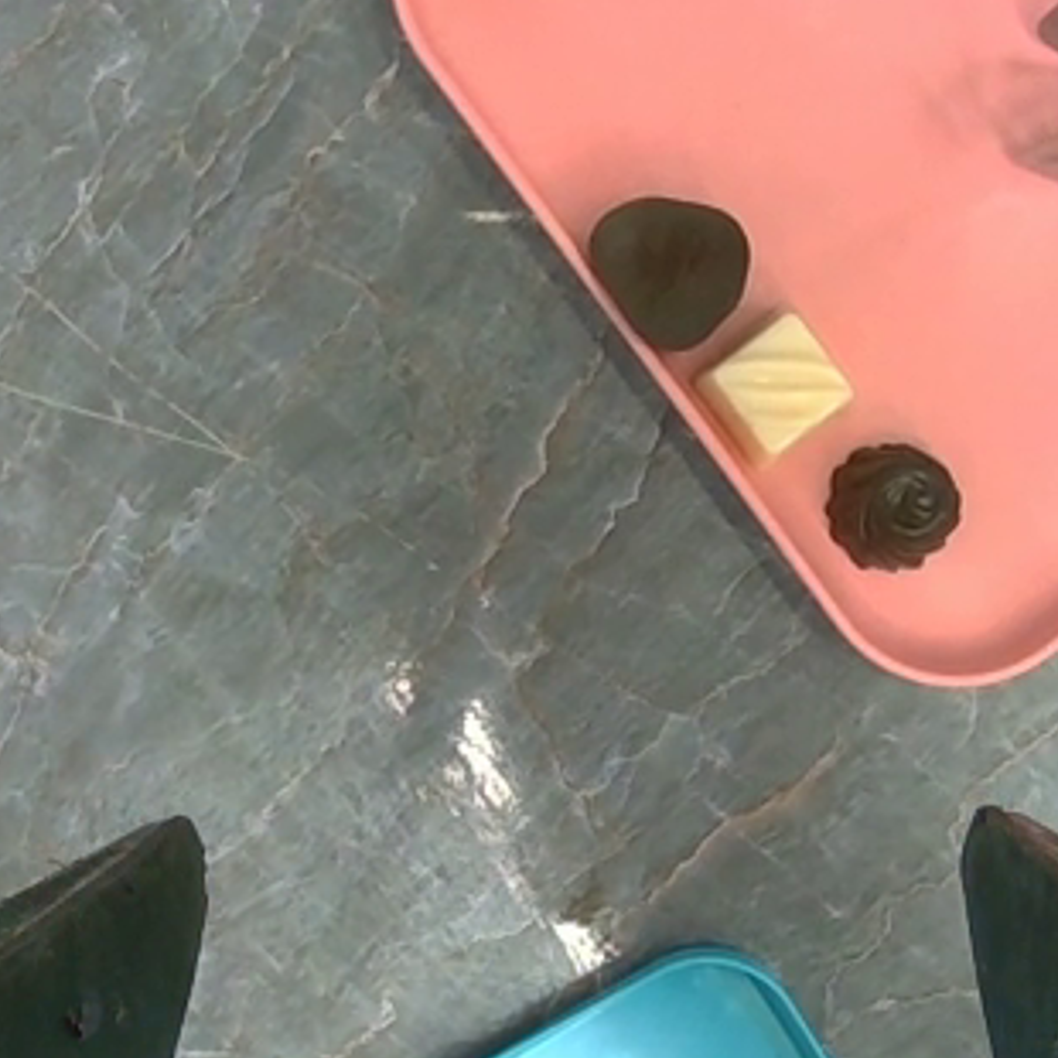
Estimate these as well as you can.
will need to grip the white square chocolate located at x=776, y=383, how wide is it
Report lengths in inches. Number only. 1.0
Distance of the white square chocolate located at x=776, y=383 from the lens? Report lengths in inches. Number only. 11.4
